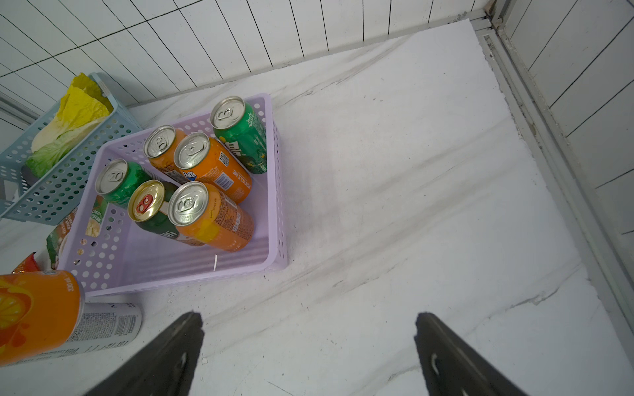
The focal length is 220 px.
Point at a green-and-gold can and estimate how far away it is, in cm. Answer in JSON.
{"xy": [238, 127], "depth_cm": 30.1}
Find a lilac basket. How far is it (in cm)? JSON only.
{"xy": [128, 260], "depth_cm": 39.8}
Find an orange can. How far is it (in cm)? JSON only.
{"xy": [205, 162], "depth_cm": 28.9}
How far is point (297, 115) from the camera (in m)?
0.432
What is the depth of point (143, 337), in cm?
33.8
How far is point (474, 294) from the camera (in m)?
0.259
